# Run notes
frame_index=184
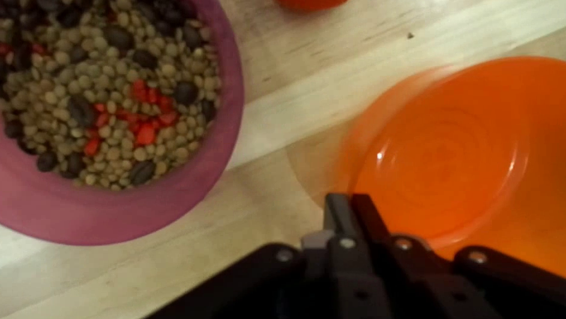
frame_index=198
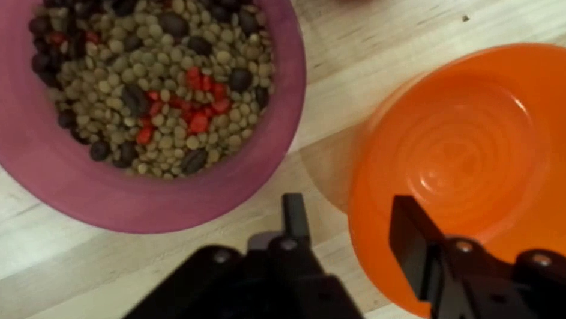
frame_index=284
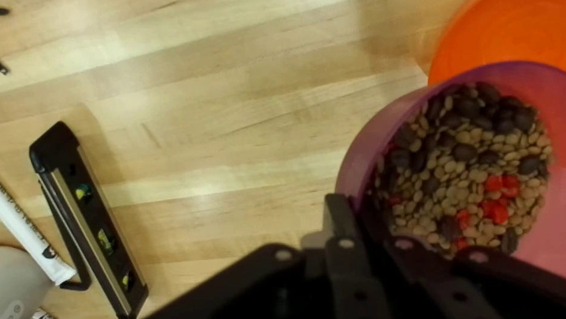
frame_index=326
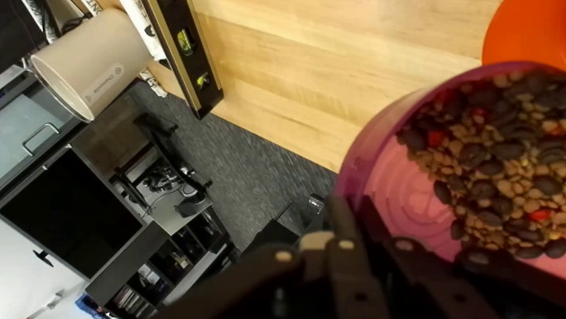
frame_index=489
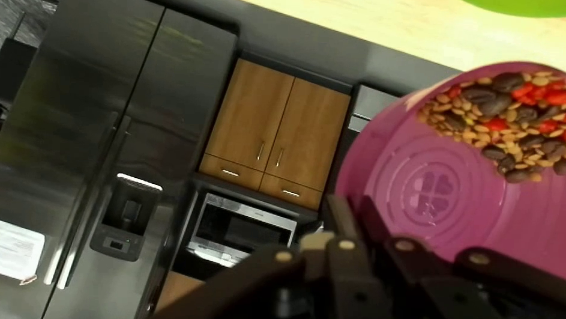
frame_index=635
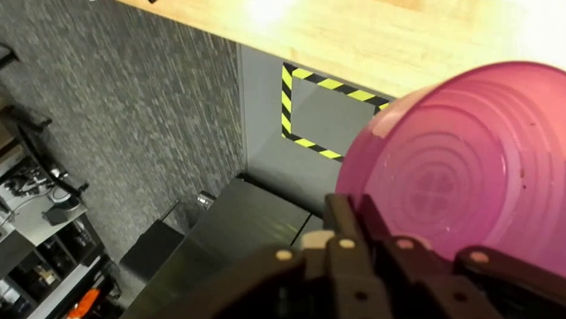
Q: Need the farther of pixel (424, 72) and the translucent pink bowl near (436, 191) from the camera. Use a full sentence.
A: Of the two, pixel (424, 72) and the translucent pink bowl near (436, 191), the farther is pixel (424, 72).
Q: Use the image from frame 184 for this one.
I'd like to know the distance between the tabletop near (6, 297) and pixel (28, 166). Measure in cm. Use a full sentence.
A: Taking depth into account, the tabletop near (6, 297) and pixel (28, 166) are 8.5 cm apart.
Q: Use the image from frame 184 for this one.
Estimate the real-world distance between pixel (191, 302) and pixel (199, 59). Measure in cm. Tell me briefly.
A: The estimated distance from pixel (199, 59) to pixel (191, 302) is 10.9 cm.
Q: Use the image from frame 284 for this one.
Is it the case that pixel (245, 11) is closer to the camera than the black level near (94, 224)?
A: Yes
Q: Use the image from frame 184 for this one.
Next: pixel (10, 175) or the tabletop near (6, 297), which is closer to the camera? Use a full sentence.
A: Comparing pixel (10, 175) with the tabletop near (6, 297), the nearer to the camera is pixel (10, 175).
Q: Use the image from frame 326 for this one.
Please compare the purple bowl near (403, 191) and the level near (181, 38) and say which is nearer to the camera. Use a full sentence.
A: Measured from the camera, the closer of the purple bowl near (403, 191) and the level near (181, 38) is the purple bowl.
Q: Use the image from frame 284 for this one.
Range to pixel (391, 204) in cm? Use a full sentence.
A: Relative to the camera, pixel (391, 204) sits at a depth of 19.8 cm.
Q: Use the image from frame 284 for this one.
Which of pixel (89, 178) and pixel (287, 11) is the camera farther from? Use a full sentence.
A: Of pixel (89, 178) and pixel (287, 11), the one farther from the camera is pixel (89, 178).
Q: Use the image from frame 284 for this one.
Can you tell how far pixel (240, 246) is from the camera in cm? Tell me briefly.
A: Pixel (240, 246) sits 41.9 cm from the camera.
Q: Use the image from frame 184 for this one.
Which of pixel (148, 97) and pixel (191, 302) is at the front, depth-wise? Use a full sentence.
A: Of the two, pixel (148, 97) and pixel (191, 302), the one nearest the camera is pixel (191, 302).
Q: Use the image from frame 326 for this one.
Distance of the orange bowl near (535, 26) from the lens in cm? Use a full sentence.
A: The orange bowl near (535, 26) has a depth from the camera of 20.9 cm.
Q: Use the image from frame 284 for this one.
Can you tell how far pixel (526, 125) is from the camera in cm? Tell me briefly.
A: The z-distance from the camera to pixel (526, 125) is 19.8 cm.
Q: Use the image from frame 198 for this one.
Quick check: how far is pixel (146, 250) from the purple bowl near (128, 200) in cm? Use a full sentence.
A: A straight line from pixel (146, 250) to the purple bowl near (128, 200) would be 5.3 cm long.
